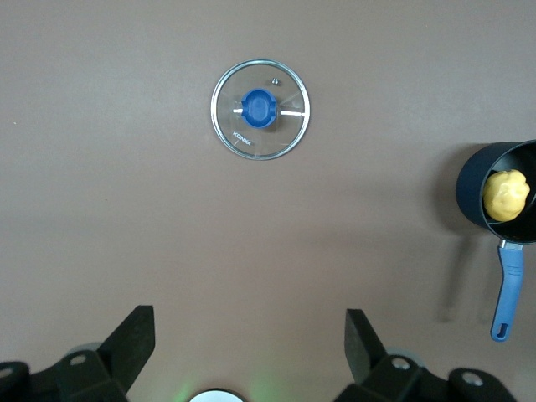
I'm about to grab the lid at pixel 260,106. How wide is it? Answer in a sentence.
The lid at pixel 260,106 is approximately 17.3 centimetres in width.
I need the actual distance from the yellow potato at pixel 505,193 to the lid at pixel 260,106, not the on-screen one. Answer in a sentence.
Taking depth into account, the yellow potato at pixel 505,193 and the lid at pixel 260,106 are 43.1 centimetres apart.
